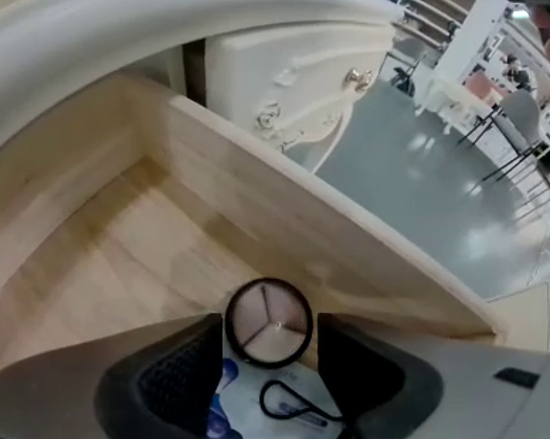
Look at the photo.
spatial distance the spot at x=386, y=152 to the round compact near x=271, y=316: 1628 millimeters
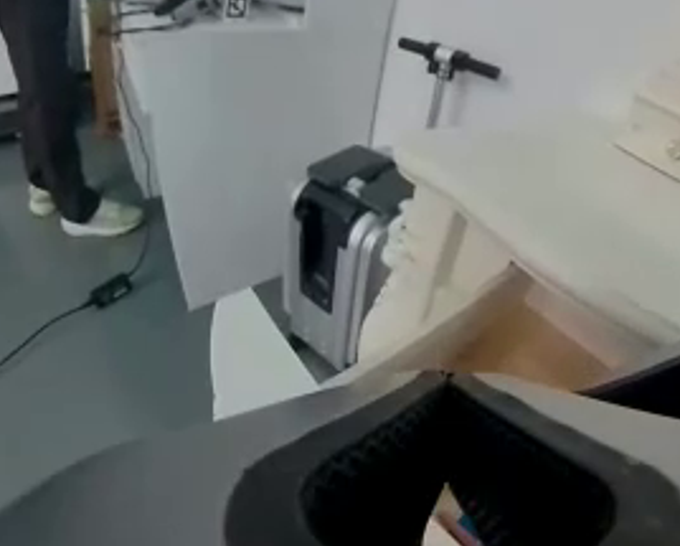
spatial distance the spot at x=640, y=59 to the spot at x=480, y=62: 304 millimeters
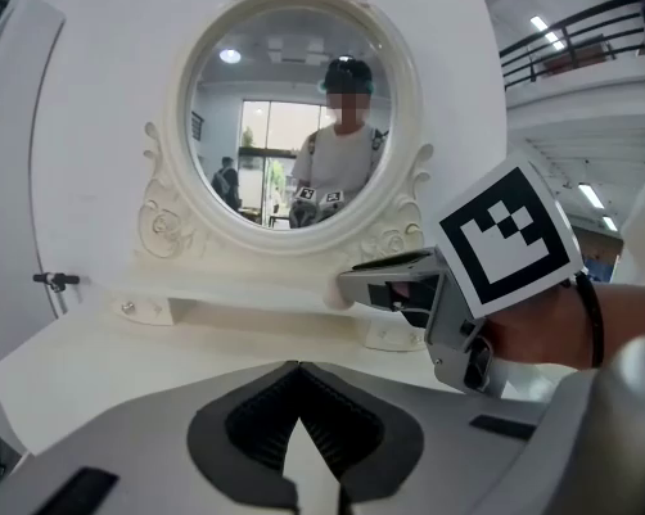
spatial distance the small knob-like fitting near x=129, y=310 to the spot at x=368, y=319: 465 millimeters
